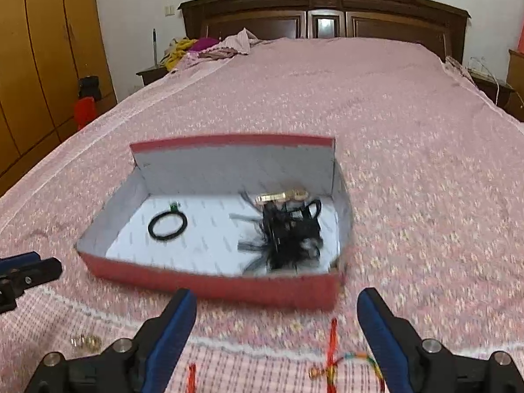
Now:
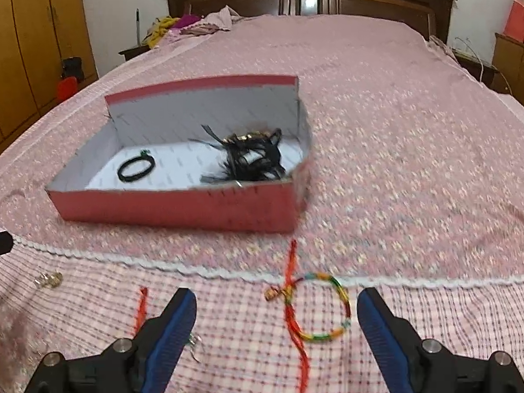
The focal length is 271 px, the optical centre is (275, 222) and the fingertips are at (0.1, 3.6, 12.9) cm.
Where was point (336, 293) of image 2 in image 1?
[373, 371]
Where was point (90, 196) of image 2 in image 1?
[126, 267]
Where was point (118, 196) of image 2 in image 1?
[157, 272]
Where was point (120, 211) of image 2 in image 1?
[158, 282]
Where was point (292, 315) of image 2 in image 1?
[334, 392]
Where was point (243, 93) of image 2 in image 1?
[277, 152]
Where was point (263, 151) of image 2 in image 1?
[302, 220]
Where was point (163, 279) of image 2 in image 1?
[210, 356]
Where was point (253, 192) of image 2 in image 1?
[299, 280]
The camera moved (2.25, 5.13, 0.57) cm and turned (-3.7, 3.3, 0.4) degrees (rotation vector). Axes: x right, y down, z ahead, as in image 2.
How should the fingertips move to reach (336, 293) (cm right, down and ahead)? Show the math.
Match in image 1: (373, 371)
Lens distortion: too large to triangulate
Depth ≈ 17.8 cm
Right of the camera ≈ 4.2 cm
Down from the camera ≈ 4.9 cm
Offset = (right, down, depth) - fingertips = (4.2, 4.9, 17.8) - (0.1, 3.6, 12.9) = (4.1, 1.3, 4.9) cm
Is that point where the fingertips would close? no
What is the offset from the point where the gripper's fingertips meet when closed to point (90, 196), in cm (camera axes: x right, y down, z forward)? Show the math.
Match in image 1: (126, 267)
Lens distortion: too large to triangulate
Depth ≈ 20.6 cm
Right of the camera ≈ -16.9 cm
Down from the camera ≈ -2.3 cm
Offset = (right, down, depth) - fingertips = (-16.9, -2.3, 20.6) - (0.1, 3.6, 12.9) = (-17.0, -5.9, 7.7) cm
Is that point where the fingertips would close? no
